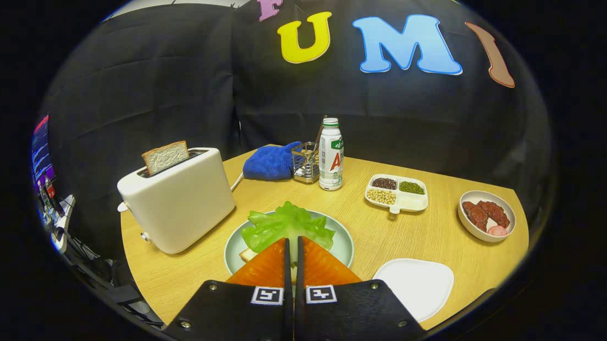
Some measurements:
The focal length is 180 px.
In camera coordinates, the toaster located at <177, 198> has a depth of 24.1 cm.
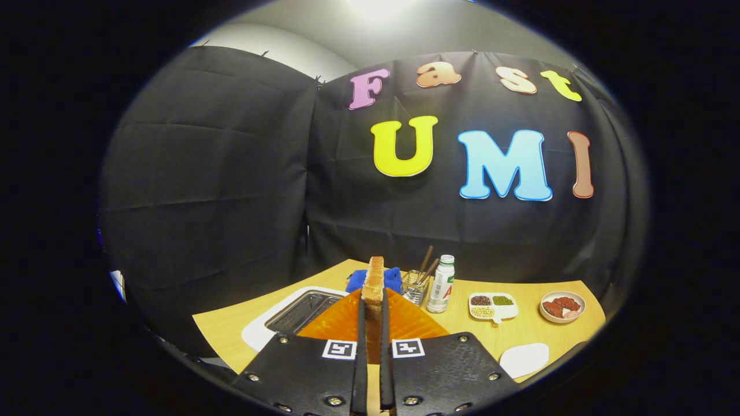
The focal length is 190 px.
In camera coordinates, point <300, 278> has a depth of 111.7 cm.
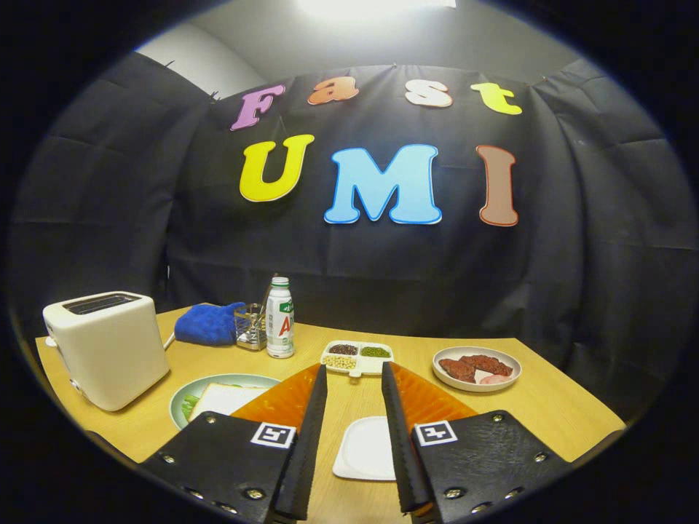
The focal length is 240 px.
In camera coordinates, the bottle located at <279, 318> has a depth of 47.1 cm.
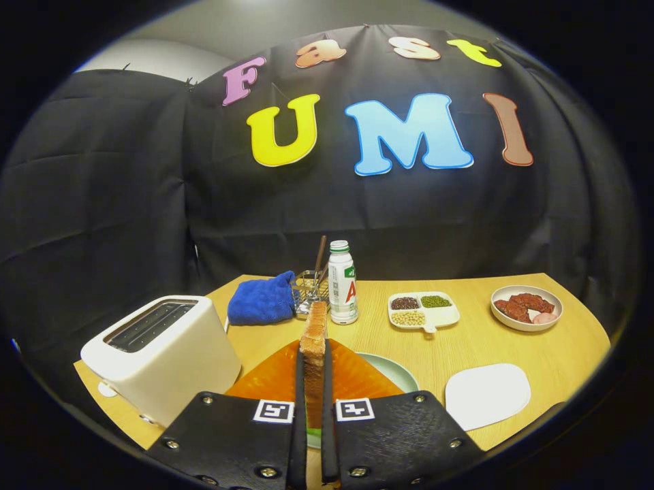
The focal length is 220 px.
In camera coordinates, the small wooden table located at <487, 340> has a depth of 30.8 cm.
